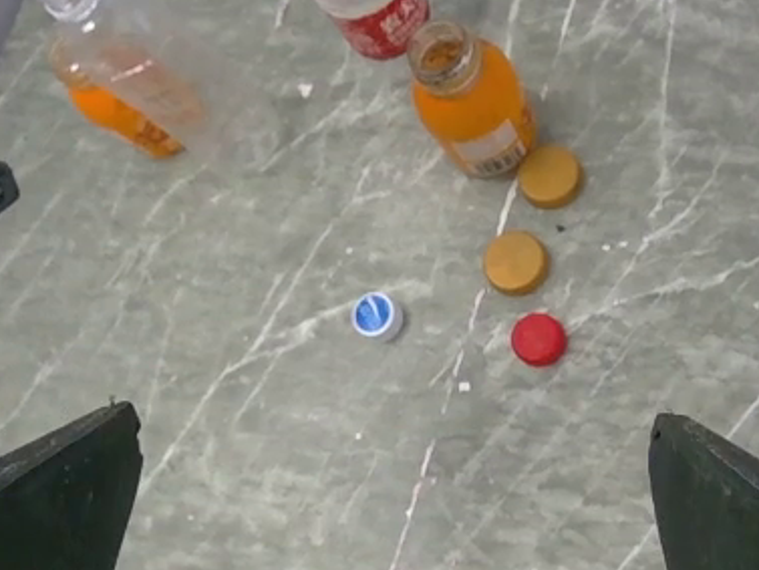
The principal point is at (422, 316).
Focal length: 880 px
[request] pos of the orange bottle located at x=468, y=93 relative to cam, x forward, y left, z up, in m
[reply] 0.491, -0.026, 0.125
